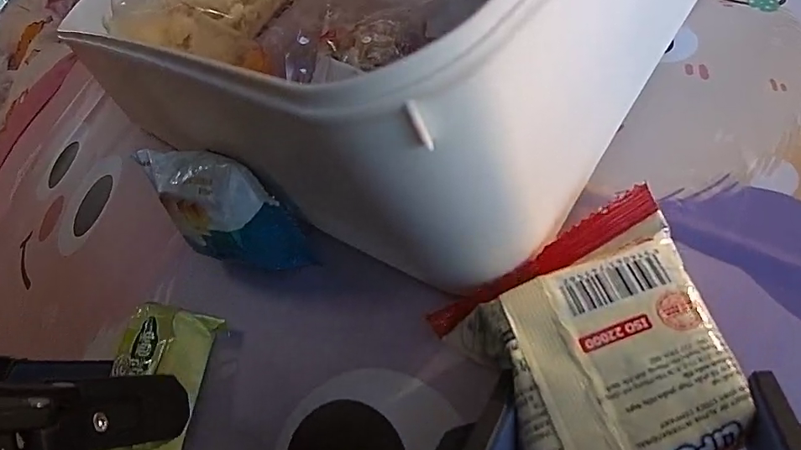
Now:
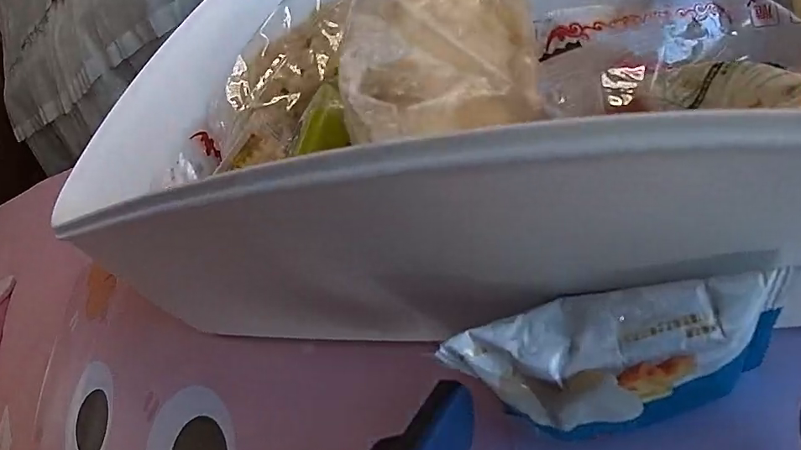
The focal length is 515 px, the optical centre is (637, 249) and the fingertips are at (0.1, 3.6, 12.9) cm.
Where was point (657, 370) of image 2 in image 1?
[191, 209]
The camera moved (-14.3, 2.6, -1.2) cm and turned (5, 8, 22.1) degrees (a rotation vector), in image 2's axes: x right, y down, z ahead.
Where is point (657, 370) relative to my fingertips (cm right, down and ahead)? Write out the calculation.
Match in image 1: (191, 209)
Lens distortion: too large to triangulate
Depth ≈ 10.1 cm
Right of the camera = (x - centre x) × depth / focal length = (657 - 637) × 10.1 / 515 = 0.4 cm
Down from the camera = (y - centre y) × depth / focal length = (370 - 249) × 10.1 / 515 = 2.4 cm
From the fingertips = (right, down, depth) - fingertips = (0.4, 2.4, 10.1) - (0.1, 3.6, 12.9) = (0.3, -1.2, -2.8) cm
Between the fingers? no
